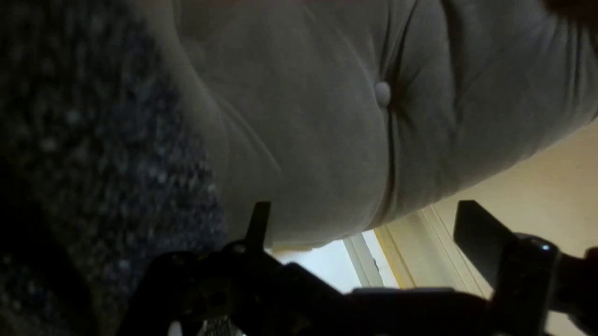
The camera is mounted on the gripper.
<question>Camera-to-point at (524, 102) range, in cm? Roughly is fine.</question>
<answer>approximately 28 cm</answer>
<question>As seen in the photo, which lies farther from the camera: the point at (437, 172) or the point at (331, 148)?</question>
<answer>the point at (437, 172)</answer>
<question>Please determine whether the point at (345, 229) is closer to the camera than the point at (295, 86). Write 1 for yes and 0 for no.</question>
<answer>0</answer>
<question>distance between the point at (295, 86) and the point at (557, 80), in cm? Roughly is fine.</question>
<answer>approximately 21 cm</answer>
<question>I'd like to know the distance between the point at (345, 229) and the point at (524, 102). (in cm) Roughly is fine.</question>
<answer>approximately 18 cm</answer>
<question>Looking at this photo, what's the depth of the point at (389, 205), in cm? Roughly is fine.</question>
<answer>approximately 33 cm</answer>
